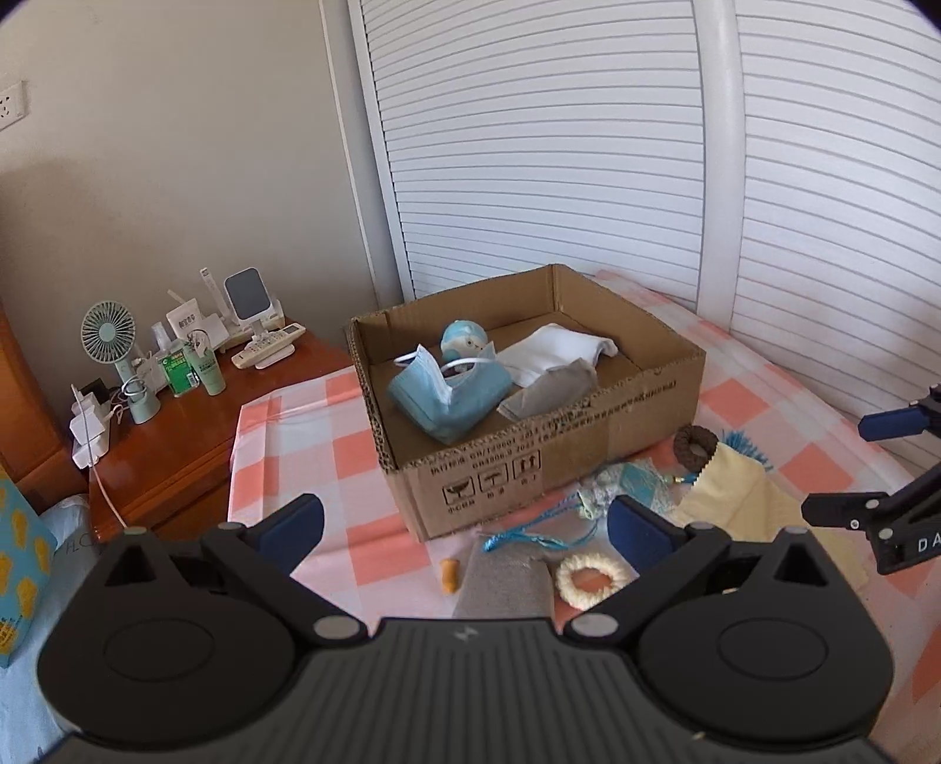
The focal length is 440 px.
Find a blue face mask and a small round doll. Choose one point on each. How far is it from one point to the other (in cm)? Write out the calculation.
Blue face mask: pixel (450, 396), depth ≈ 31.6 cm
Small round doll: pixel (465, 340), depth ≈ 40.9 cm
Gap across the image ≈ 5.3 cm
Depth gap = 40.9 − 31.6 = 9.3 cm
Distance = √(gap across the image² + depth gap²) = √(5.3² + 9.3²) = 10.7 cm
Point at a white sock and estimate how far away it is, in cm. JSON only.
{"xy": [559, 349], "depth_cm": 42.0}
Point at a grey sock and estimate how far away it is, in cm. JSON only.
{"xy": [547, 393], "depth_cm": 31.5}
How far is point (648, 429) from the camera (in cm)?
31.2
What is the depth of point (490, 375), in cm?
35.7
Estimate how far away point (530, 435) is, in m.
0.269
